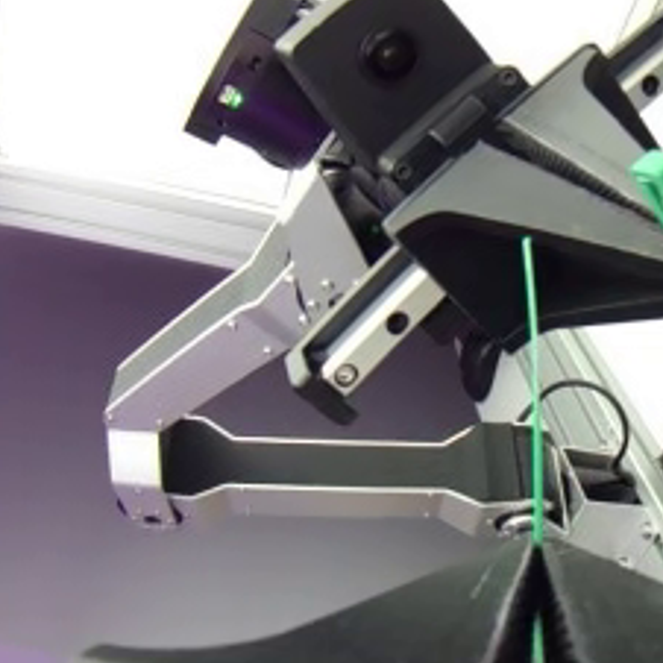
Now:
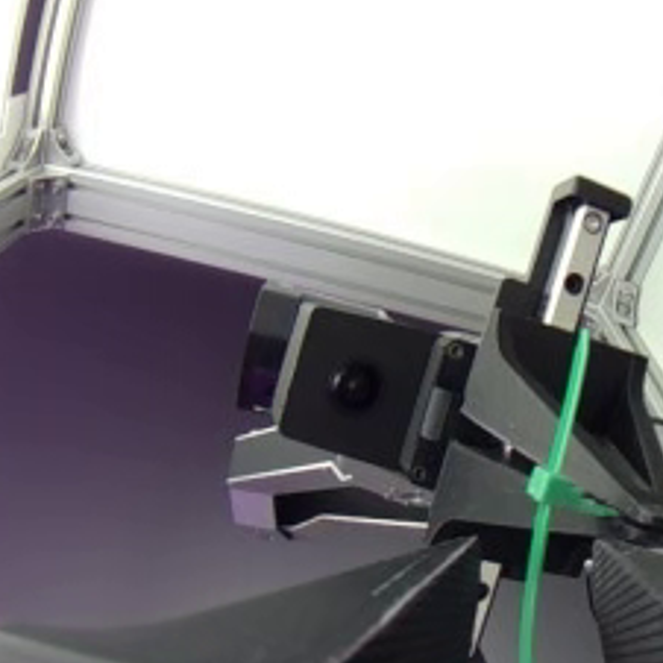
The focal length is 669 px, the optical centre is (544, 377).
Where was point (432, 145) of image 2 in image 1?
hidden
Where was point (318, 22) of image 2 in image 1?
out of view
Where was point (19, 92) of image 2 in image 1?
out of view
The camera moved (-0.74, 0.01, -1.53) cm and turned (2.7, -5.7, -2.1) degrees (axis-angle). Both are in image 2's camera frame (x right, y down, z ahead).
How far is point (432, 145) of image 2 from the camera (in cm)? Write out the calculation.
Match in image 1: hidden, so can't triangulate
Depth ≈ 73.7 cm
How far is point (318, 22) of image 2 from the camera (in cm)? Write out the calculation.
Match in image 1: out of view, so can't triangulate
Depth ≈ 63.6 cm
